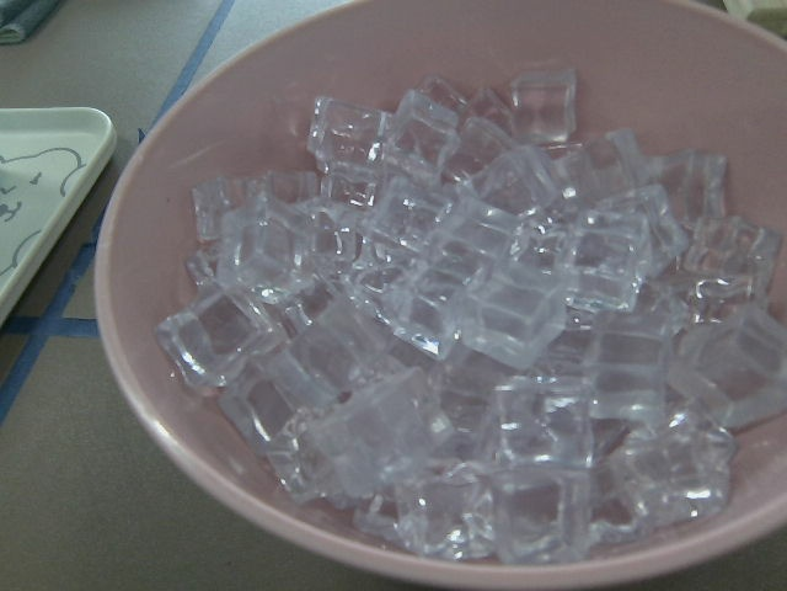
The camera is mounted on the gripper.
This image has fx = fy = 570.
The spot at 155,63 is 0mm above the tabletop.
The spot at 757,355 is 63mm above the tabletop.
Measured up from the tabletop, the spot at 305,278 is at 63mm.
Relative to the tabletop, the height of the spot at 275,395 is 62mm.
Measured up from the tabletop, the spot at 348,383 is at 58mm.
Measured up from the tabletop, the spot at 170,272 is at 75mm.
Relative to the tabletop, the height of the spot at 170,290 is 73mm.
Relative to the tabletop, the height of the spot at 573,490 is 61mm.
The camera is 198mm above the tabletop.
